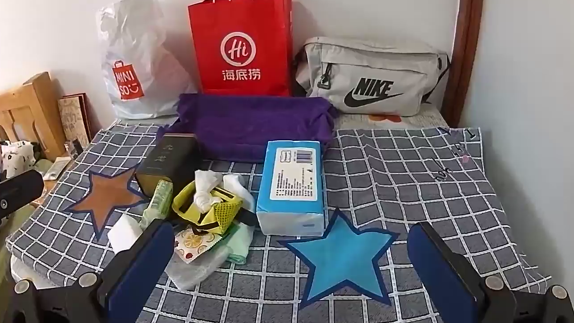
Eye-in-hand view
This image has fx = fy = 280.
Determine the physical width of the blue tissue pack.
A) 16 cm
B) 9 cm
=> B
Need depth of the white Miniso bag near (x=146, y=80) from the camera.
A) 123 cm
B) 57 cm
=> B
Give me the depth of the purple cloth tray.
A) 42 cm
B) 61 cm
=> B
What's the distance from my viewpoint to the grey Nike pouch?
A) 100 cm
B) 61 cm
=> B
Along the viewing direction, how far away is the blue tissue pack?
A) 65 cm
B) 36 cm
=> B
